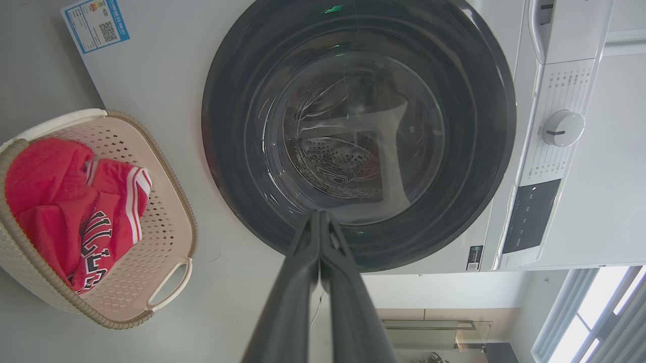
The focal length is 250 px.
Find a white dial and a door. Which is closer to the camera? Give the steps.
White dial: at (562, 127), depth ~ 34.7 cm
Door: at (242, 166), depth ~ 40.2 cm
Comparison: 34.7 < 40.2
Closer: white dial
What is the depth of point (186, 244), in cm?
45.4
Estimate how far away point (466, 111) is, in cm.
33.7
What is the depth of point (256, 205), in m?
0.432
